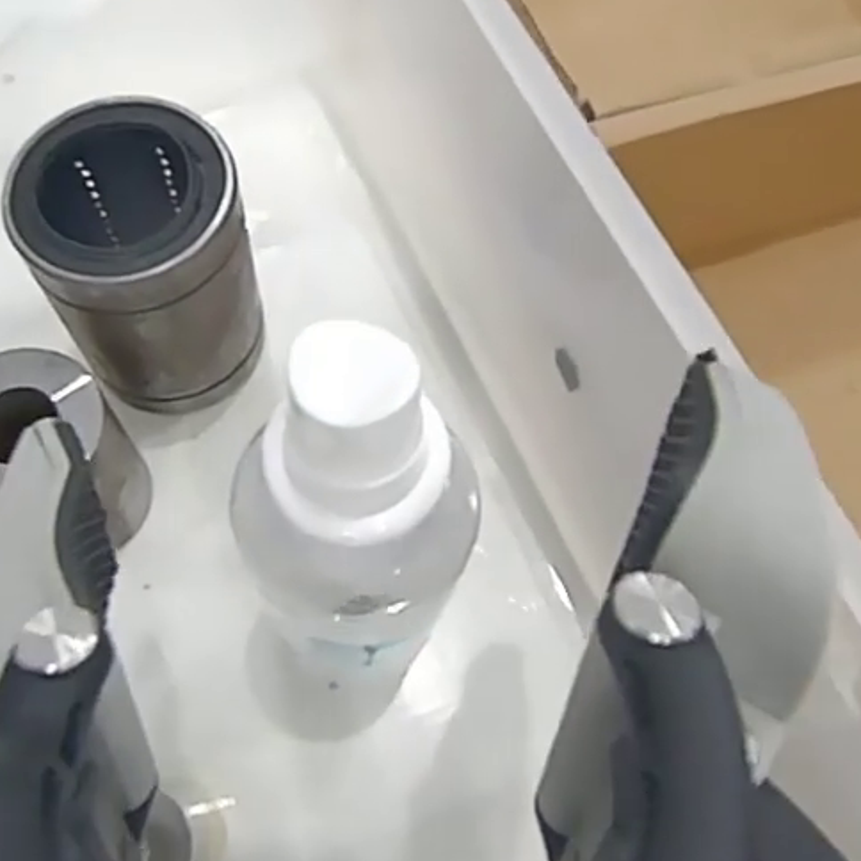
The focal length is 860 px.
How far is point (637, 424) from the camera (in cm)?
16.6
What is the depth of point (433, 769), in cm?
20.9
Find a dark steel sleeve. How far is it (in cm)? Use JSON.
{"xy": [132, 257], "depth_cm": 17.8}
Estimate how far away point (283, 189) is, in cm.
27.1
